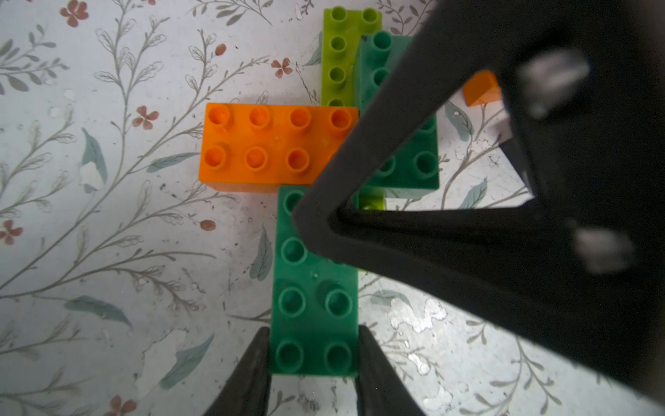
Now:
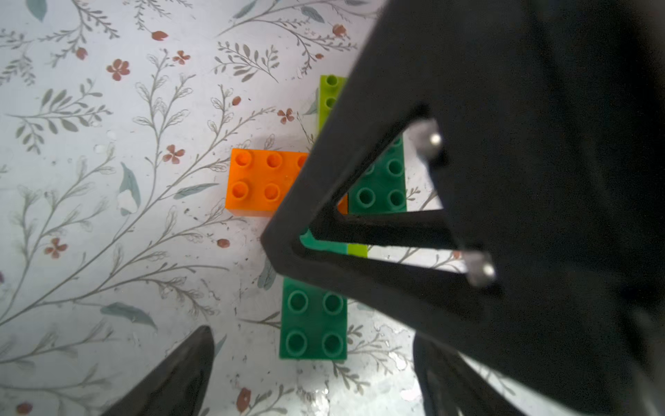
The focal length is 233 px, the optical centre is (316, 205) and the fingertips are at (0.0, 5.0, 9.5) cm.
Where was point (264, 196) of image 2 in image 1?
[247, 163]
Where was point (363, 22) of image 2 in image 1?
out of view
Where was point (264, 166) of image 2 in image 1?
[246, 124]
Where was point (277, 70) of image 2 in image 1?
[271, 10]
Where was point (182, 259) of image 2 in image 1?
[158, 244]
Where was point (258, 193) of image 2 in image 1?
[238, 160]
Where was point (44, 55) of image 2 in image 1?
out of view
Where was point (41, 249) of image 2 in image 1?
out of view
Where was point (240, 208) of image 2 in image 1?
[217, 180]
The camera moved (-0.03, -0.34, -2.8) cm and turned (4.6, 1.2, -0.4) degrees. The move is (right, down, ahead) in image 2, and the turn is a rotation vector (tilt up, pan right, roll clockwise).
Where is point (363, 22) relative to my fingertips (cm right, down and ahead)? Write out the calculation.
Same point in image 1: out of view, so can't triangulate
Estimated depth ≈ 19.1 cm
Right of the camera ≈ 3.9 cm
Down from the camera ≈ -14.1 cm
From the fingertips = (right, down, depth) − fingertips = (3.9, -14.1, 19.1) − (0.0, 5.0, 9.5) = (3.9, -19.1, 9.6) cm
Between the fingers? no
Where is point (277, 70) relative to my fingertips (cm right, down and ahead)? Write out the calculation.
Same point in image 1: (271, 10)
Lens distortion: small
Corrected for the turn = (271, 10) rotated by (-4.6, -1.2, 0.4) degrees = (270, 39)
Parallax in y = 39 − 70 = -31 px
Pixels from centre = 39 − 205 = -166 px
Depth = (focal length × move down − pixels from centre × move ahead) / parallax = (233 × (-0.34) − (-166) × (-2.8)) / (-31) = (-79.22 − 464.8) / (-31) = -544.02 / (-31) = 17.5 cm
Right of the camera ≈ -2.9 cm
Down from the camera ≈ -9.5 cm
From the fingertips = (right, down, depth) − fingertips = (-2.9, -9.5, 17.5) − (0.0, 5.0, 9.5) = (-2.9, -14.5, 8.0) cm
Between the fingers? no
